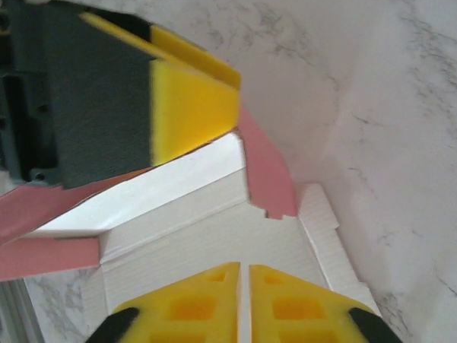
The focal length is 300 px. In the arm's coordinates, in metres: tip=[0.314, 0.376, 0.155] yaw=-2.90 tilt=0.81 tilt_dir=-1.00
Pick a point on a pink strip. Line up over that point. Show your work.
Pink strip: at (24, 257)
Going straight down, the gripper lands at: (307, 270)
Error right in the image ≈ -0.193 m
Error up in the image ≈ 0.007 m
Image right, in the arm's axes = (cos(yaw), sin(yaw)) = (cos(-2.90), sin(-2.90)) = (-0.971, -0.239)
Image up, in the arm's axes = (-sin(yaw), cos(yaw)) = (0.239, -0.971)
Move = error right × image right + error up × image up = -0.193 × (-0.971, -0.239) + 0.007 × (0.239, -0.971) = (0.189, 0.039) m
New position = tip + move = (0.314, 0.376) + (0.189, 0.039) = (0.503, 0.415) m
Length of the move = √(0.189² + 0.039²) = 0.193 m
Lined up to begin with (within 0.02 m)? 0.193 ≥ 0.02, so no
